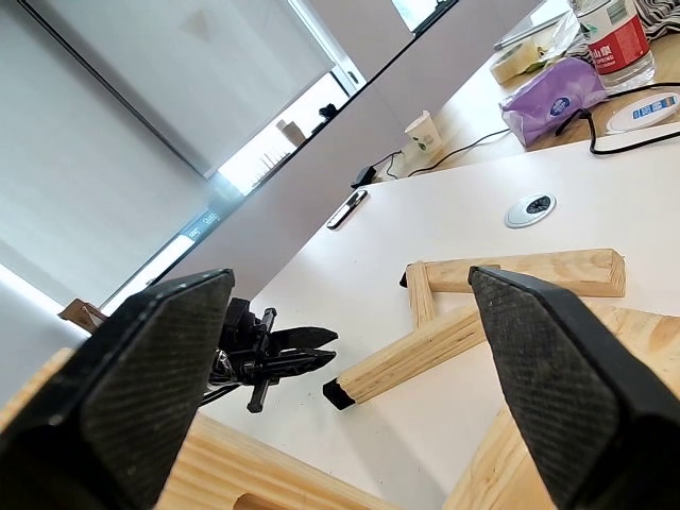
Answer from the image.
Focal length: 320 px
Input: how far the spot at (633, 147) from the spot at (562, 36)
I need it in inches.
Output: Approximately 21.0 inches.
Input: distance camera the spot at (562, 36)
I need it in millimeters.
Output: Approximately 688 millimeters.
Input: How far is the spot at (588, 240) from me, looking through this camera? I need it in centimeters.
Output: Approximately 29.6 centimeters.
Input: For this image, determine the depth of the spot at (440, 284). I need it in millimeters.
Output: Approximately 379 millimeters.
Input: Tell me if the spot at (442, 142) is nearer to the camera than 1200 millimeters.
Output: Yes.
